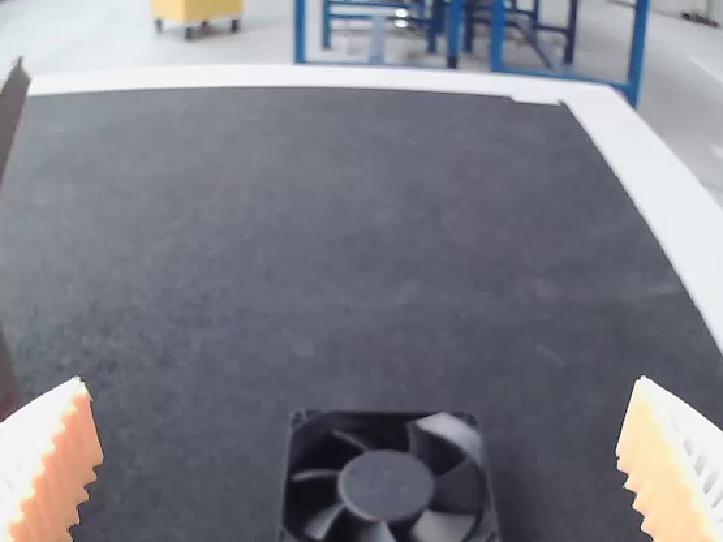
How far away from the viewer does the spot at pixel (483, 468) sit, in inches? 12.2 in.
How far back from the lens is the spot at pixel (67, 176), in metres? 0.670 m.
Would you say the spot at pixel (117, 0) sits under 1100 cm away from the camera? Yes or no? Yes.
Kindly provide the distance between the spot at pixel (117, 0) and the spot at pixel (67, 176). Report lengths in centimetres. 618.4 cm.
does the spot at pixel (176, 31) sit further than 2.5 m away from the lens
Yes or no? Yes.
